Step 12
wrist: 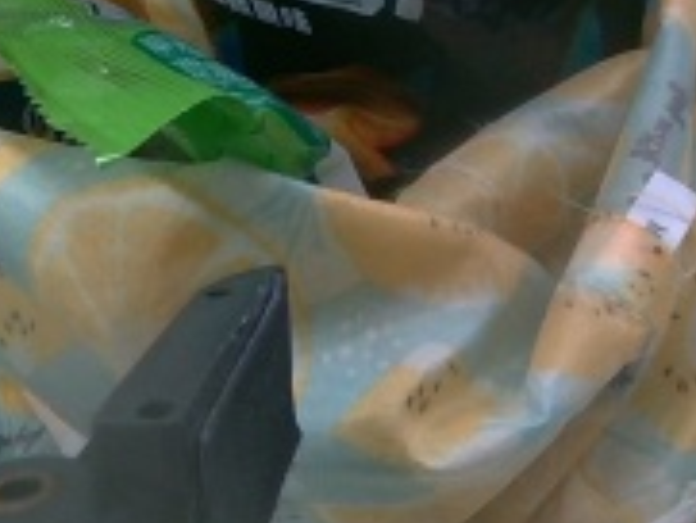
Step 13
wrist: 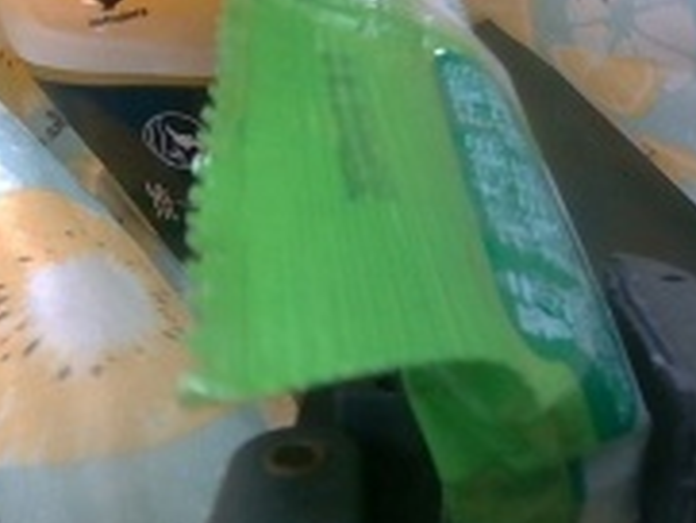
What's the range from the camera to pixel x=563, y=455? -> 0.073 meters
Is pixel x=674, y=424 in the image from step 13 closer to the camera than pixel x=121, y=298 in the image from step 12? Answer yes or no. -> yes
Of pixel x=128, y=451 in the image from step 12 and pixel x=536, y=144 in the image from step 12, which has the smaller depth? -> pixel x=128, y=451 in the image from step 12
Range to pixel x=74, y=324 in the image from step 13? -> 0.099 meters
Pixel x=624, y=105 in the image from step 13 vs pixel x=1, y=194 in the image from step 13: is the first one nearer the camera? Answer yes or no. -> no
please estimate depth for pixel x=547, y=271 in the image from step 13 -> 0.074 meters
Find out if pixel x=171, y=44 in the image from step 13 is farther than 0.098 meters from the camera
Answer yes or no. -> yes
